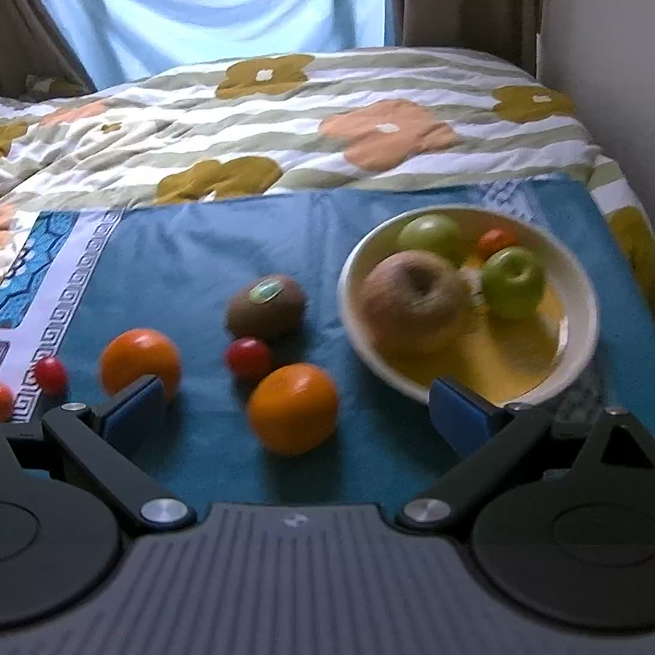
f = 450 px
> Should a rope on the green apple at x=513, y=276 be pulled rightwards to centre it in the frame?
no
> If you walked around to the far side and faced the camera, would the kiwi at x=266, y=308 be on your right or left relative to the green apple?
right
